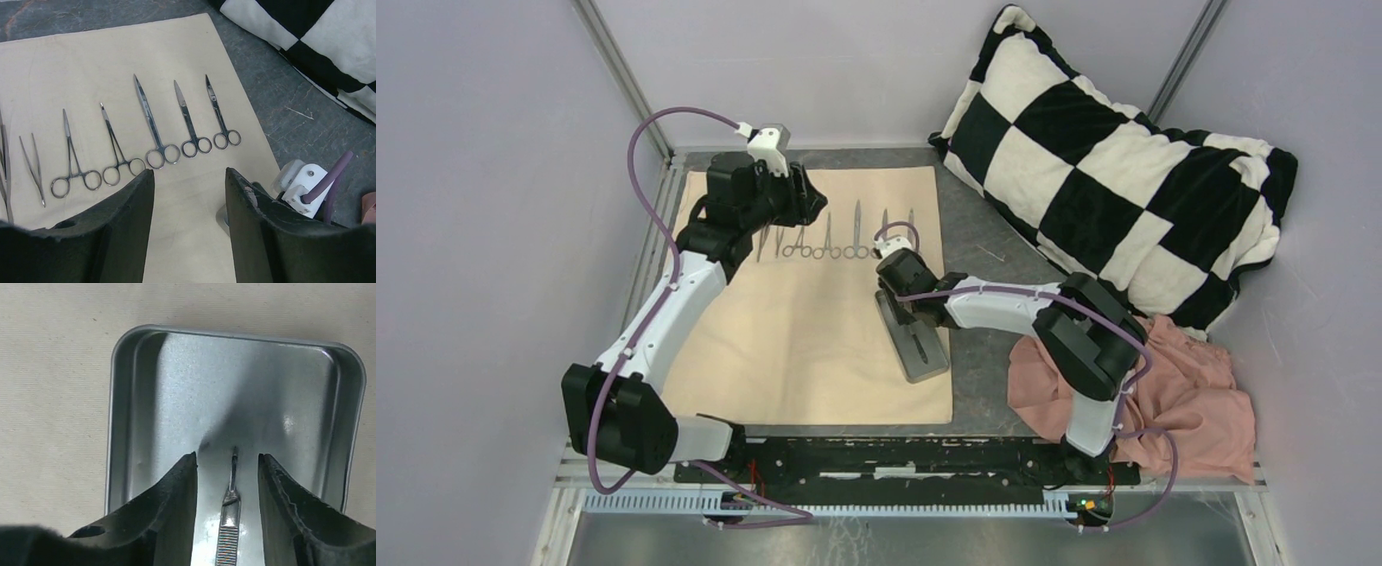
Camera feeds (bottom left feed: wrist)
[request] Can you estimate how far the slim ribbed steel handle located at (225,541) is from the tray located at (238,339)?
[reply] approx. 0.089 m
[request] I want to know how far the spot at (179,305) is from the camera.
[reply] approx. 0.147 m
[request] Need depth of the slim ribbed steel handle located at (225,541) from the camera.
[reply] approx. 0.166 m
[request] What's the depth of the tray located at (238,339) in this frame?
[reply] approx. 0.148 m
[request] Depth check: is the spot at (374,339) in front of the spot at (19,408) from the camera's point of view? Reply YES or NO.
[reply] YES
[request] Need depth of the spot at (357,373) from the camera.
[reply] approx. 0.139 m
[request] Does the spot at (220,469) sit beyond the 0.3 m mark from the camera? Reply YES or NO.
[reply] NO
